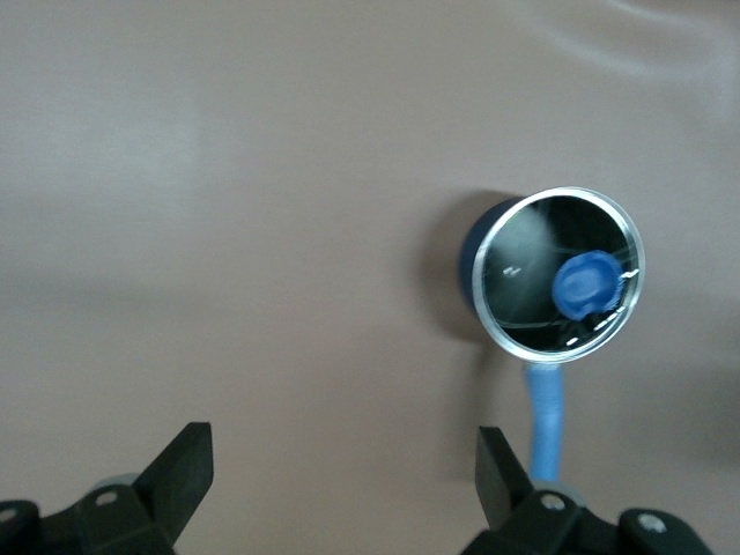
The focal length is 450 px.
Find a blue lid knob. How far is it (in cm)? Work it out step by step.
Pixel: (586, 286)
Opposite edges: (553, 296), (622, 272)
Span in the image = sqrt((622 - 553)**2 + (296 - 272)**2) = 73 px
Actual span ~ 6.3 cm
Depth = focal length * actual span / span in the image = 450 * 6.3 / 73 = 38.8 cm
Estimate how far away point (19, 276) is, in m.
0.467
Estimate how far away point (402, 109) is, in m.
0.478
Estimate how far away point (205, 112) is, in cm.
46.0
